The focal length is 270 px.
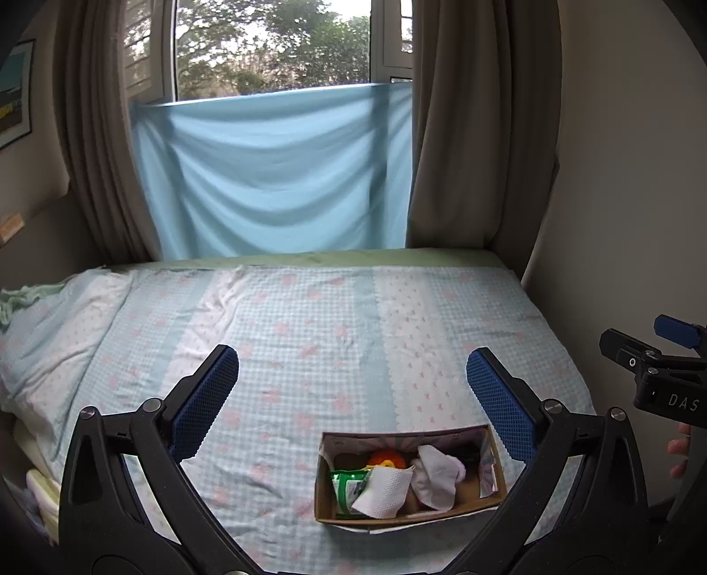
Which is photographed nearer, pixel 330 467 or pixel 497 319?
pixel 330 467

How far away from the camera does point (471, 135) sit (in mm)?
755

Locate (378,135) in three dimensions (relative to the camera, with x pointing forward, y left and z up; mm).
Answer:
(968, -96, 532)

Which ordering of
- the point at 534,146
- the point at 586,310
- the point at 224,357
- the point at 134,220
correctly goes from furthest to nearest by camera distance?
the point at 134,220
the point at 534,146
the point at 586,310
the point at 224,357

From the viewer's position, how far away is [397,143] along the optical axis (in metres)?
0.993

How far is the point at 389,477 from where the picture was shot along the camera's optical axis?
0.336 m

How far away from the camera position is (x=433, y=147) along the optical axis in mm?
803

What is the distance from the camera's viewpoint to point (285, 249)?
122.4cm

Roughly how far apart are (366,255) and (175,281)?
2.390ft

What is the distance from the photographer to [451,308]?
768 mm

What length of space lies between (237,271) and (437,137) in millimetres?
806

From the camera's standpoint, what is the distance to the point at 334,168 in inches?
40.63

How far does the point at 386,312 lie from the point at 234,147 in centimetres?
85.3

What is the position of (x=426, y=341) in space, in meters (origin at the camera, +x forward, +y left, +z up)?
(0.678, -0.188, -0.179)

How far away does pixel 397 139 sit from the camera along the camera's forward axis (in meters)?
0.984

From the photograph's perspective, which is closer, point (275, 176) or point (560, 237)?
point (560, 237)

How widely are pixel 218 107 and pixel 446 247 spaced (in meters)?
1.071

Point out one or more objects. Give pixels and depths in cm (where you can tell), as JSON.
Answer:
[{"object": "blue cloth", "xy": [273, 172], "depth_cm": 101.9}, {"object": "bed", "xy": [309, 336], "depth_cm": 69.6}, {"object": "orange toy", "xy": [387, 458], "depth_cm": 40.3}, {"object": "green packet", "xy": [349, 485], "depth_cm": 34.6}, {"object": "white paper towel", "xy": [383, 492], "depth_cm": 31.9}, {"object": "cardboard box", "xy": [495, 494]}]
